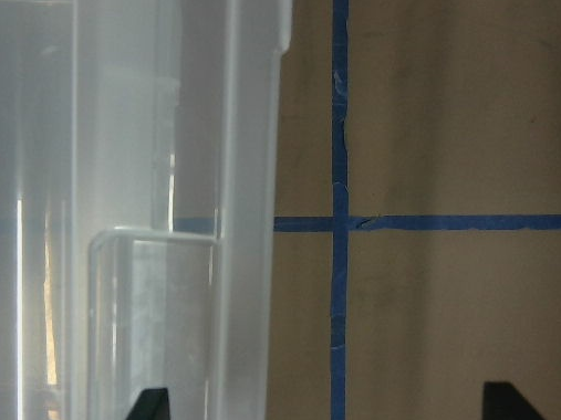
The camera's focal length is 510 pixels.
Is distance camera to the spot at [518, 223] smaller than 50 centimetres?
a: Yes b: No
a
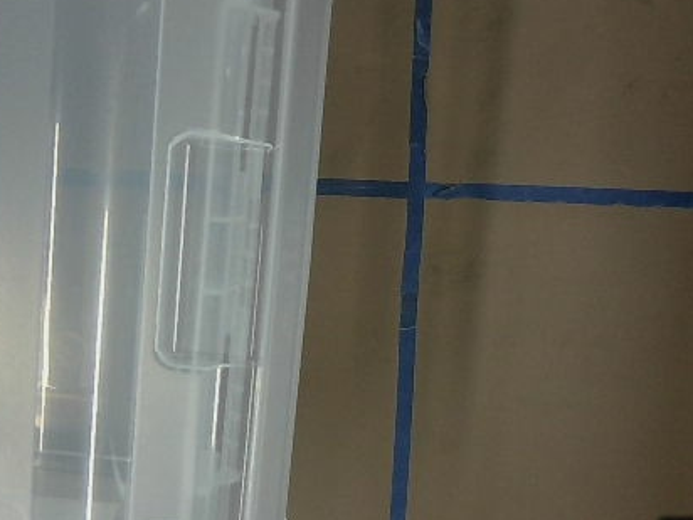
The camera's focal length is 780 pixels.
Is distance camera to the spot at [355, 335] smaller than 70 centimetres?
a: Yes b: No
a
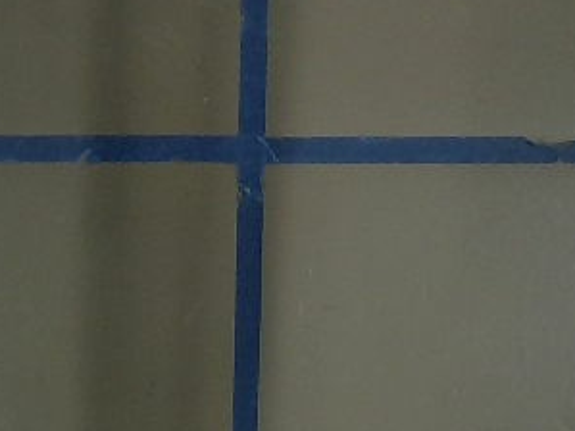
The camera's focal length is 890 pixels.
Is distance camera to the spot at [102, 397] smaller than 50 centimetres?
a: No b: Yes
b
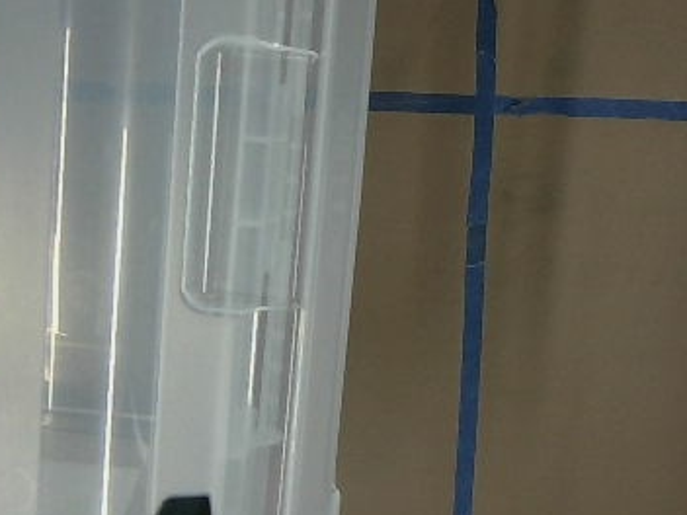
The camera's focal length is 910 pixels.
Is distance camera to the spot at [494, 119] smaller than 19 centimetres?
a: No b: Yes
a
